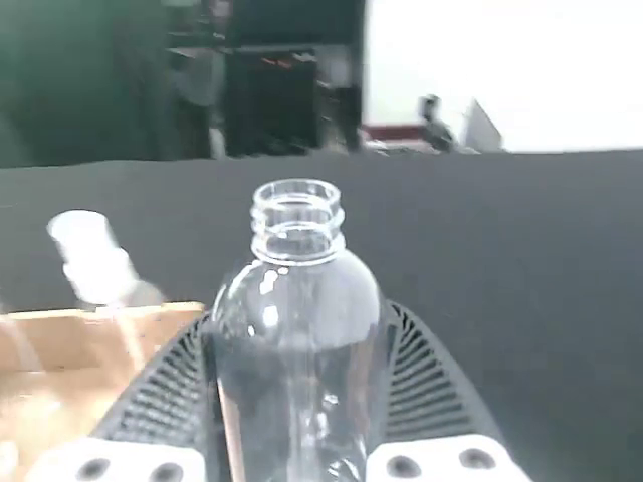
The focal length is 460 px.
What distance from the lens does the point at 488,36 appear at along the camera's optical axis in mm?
1421

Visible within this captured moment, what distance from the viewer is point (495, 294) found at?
31.7cm

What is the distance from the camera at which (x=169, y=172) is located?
430 millimetres

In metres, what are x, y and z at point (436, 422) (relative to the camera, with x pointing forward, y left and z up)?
(0.084, -0.022, -0.034)

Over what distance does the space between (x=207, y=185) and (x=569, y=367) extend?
1.028ft

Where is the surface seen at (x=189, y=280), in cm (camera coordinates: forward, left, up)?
(33.7, 9.4, -3.2)

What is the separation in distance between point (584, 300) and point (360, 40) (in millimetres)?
1501

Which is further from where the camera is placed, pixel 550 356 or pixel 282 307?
pixel 550 356

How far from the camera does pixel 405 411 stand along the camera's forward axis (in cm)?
8.7

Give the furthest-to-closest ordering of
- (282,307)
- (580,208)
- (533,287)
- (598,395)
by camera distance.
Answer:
(580,208) → (533,287) → (598,395) → (282,307)

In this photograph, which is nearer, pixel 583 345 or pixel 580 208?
pixel 583 345

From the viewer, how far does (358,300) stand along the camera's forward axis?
0.356 ft

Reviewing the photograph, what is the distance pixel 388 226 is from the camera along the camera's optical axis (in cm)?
36.7

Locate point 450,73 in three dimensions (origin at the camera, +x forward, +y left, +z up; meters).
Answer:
(1.570, -0.462, 0.562)

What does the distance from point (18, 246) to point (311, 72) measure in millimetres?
1326

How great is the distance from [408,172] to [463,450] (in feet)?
1.169

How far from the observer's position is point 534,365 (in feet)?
0.918

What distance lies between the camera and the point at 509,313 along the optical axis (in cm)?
30.6

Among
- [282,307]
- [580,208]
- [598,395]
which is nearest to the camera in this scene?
[282,307]

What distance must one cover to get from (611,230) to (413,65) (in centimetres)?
143.4

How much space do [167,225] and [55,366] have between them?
133 millimetres

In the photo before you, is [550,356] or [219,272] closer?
[550,356]

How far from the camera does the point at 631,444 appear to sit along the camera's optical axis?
0.806 feet
